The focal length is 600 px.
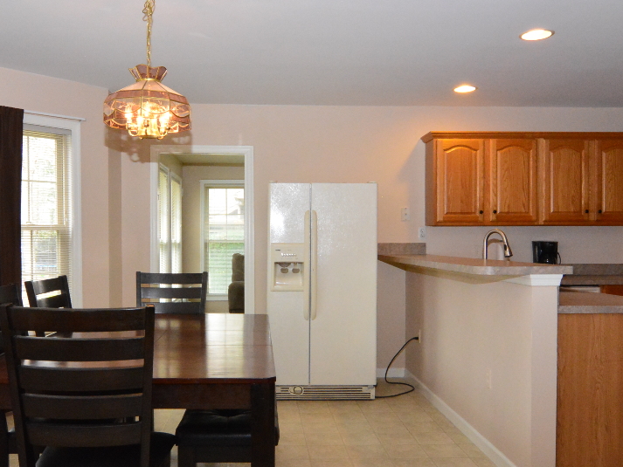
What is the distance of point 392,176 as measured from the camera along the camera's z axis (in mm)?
5165

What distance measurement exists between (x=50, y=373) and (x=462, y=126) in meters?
4.26

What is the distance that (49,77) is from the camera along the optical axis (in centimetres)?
419

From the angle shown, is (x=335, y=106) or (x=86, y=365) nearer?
(x=86, y=365)

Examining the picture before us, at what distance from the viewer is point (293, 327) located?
14.5 ft

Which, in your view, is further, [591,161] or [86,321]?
[591,161]

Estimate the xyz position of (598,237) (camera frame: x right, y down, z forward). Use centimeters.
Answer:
(249, 4, 532)

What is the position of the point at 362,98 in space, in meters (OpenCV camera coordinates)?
(0.40, -1.09, 4.84)

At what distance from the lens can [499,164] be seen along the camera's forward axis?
4881 mm

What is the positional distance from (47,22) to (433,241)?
3403 millimetres

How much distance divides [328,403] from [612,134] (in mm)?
3105

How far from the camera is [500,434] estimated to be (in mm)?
3127

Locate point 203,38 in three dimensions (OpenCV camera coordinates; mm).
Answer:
(-626, -1118, 3424)

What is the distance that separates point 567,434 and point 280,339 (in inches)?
85.1

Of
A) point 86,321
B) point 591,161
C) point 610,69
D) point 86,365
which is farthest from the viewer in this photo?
point 591,161

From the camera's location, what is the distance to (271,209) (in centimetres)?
443

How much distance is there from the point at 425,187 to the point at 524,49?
5.54 feet

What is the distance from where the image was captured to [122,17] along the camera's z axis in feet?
10.0

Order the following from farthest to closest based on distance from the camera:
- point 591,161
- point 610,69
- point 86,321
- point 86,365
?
1. point 591,161
2. point 610,69
3. point 86,365
4. point 86,321

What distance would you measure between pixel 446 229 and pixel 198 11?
2964 millimetres

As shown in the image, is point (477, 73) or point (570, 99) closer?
point (477, 73)

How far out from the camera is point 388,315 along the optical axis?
5.17 metres

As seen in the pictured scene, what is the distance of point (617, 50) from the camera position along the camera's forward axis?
369 cm
